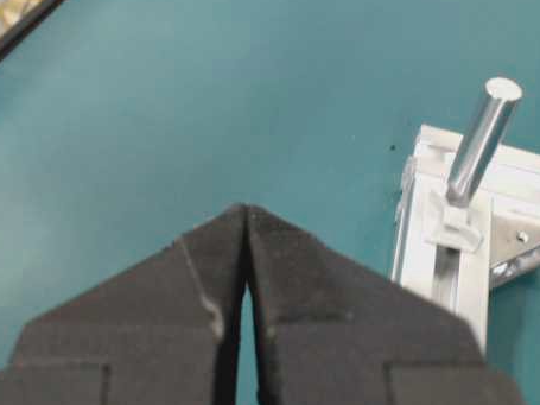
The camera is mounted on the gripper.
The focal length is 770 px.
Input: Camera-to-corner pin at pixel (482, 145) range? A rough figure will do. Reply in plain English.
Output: Depth: 256 millimetres.
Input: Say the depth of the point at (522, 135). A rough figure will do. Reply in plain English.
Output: 362 millimetres or so.
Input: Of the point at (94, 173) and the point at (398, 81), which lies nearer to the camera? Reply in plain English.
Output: The point at (94, 173) is closer to the camera.
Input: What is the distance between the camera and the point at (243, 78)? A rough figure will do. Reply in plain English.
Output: The point at (243, 78) sits about 363 millimetres away.
